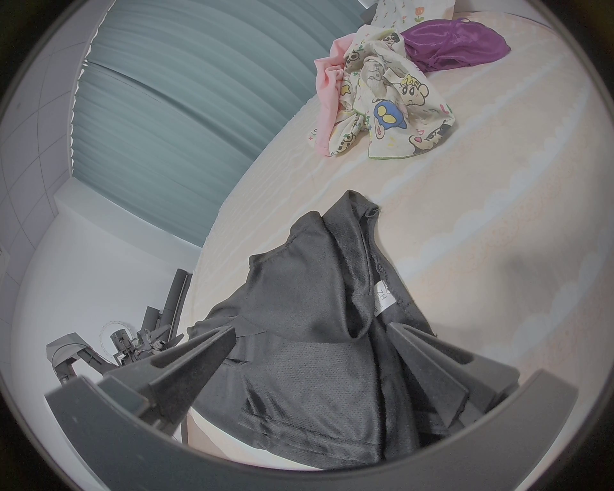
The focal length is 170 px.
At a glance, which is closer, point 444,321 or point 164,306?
point 444,321

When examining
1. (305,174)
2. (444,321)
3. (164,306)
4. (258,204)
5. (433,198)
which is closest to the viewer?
(444,321)

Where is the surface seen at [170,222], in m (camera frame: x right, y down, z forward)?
(-1.910, -0.322, 1.914)

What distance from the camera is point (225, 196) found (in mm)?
1749

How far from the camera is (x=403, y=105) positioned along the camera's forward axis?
13.0 centimetres

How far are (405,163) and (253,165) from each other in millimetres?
1136

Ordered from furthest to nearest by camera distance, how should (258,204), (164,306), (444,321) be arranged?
(164,306) → (258,204) → (444,321)

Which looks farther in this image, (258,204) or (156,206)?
(156,206)

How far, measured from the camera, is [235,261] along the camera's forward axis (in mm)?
390

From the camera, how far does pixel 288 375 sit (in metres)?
0.12

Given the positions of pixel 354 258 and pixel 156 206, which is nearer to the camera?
pixel 354 258

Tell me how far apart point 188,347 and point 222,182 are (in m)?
1.91

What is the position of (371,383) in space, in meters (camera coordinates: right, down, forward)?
(0.040, 0.084, 0.079)

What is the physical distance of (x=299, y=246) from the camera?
0.17 meters

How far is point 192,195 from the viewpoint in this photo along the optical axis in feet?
5.51

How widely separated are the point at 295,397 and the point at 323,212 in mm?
196

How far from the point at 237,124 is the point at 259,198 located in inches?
48.62

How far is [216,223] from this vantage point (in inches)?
44.29

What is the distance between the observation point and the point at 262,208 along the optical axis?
1.334ft

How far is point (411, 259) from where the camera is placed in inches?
4.21

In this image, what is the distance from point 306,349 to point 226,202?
4.538 feet

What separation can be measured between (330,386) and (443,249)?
0.401ft

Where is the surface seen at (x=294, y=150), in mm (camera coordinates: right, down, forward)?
(-36, -276, 440)
